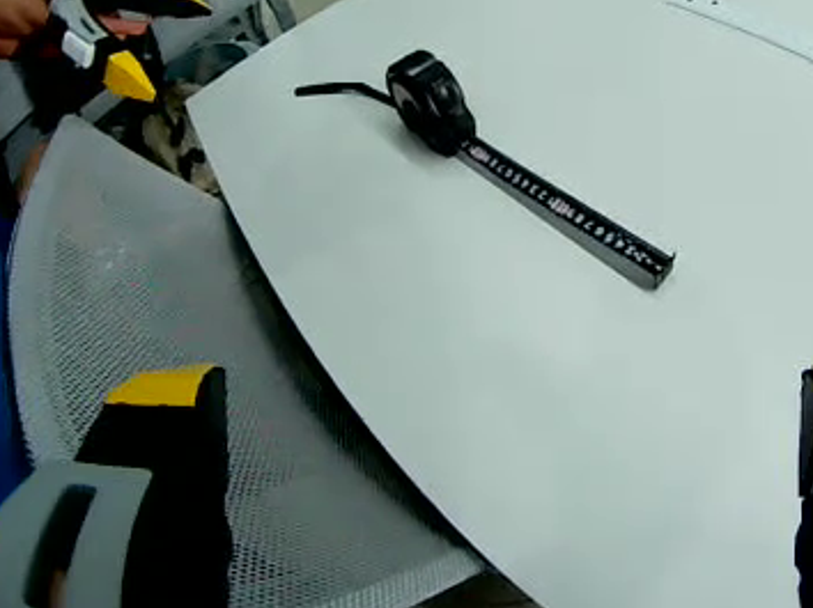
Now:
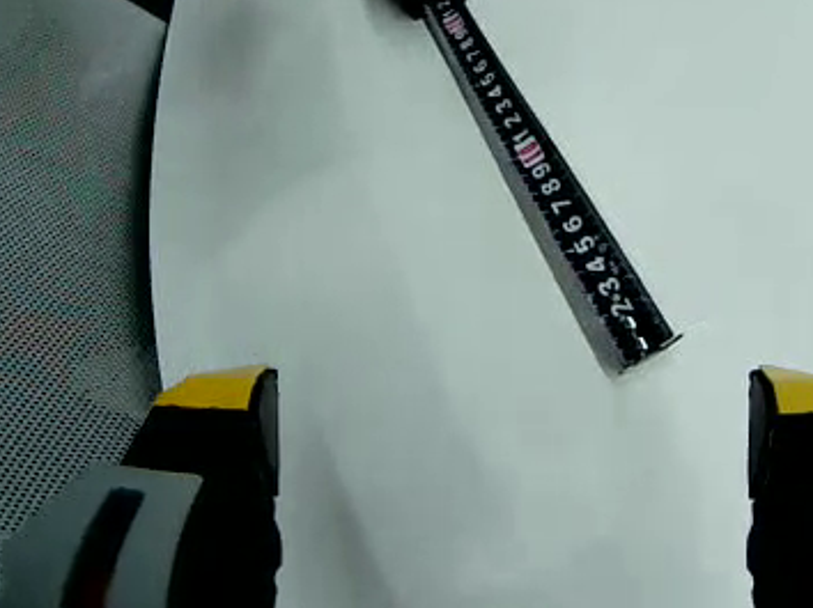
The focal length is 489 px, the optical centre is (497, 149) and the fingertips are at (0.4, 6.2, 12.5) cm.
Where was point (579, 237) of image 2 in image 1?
[606, 234]
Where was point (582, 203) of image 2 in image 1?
[598, 218]
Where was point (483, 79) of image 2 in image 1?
[514, 179]
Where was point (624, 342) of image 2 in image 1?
[650, 268]
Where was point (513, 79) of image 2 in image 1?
[532, 173]
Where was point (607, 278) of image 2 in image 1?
[628, 247]
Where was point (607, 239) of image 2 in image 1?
[619, 229]
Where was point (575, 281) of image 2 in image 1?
[612, 253]
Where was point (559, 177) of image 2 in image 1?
[581, 211]
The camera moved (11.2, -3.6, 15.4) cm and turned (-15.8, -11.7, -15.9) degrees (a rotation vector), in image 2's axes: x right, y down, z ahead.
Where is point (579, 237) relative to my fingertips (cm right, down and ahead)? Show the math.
Same point in image 1: (606, 234)
Lens distortion: small
With the camera's turn undone = (606, 234) rotated by (15.8, 11.7, 15.9) degrees = (703, 143)
Disparity in x = 703 - 579 = 124 px
Pixels from centre = 703 - 497 = 206 px
Depth = (focal length × move right - pixels from centre × move ahead) / disparity = (489 × 11.2 - 206 × 15.4) / 124 = (5476.8 - 3172.4) / 124 = 2304.4 / 124 = 18.6 cm
Right of the camera = (x - centre x) × depth / focal length = (579 - 497) × 18.6 / 489 = 3.1 cm
Down from the camera = (y - centre y) × depth / focal length = (237 - 149) × 18.6 / 489 = 3.3 cm
Offset = (right, down, depth) - fingertips = (3.1, 3.3, 18.6) - (0.4, 6.2, 12.5) = (2.7, -2.9, 6.1) cm
Would closing now pinch that exact spot? no
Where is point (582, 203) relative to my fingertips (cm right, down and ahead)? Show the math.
Same point in image 1: (598, 218)
Lens distortion: small
With the camera's turn undone = (598, 218) rotated by (15.8, 11.7, 15.9) degrees = (701, 125)
Disparity in x = 701 - 582 = 119 px
Pixels from centre = 701 - 497 = 204 px
Depth = (focal length × move right - pixels from centre × move ahead) / disparity = (489 × 11.2 - 204 × 15.4) / 119 = (5476.8 - 3141.6) / 119 = 2335.2 / 119 = 19.6 cm
Right of the camera = (x - centre x) × depth / focal length = (582 - 497) × 19.6 / 489 = 3.4 cm
Down from the camera = (y - centre y) × depth / focal length = (203 - 149) × 19.6 / 489 = 2.2 cm
Offset = (right, down, depth) - fingertips = (3.4, 2.2, 19.6) - (0.4, 6.2, 12.5) = (3.0, -4.0, 7.1) cm
Would closing now pinch that exact spot? no
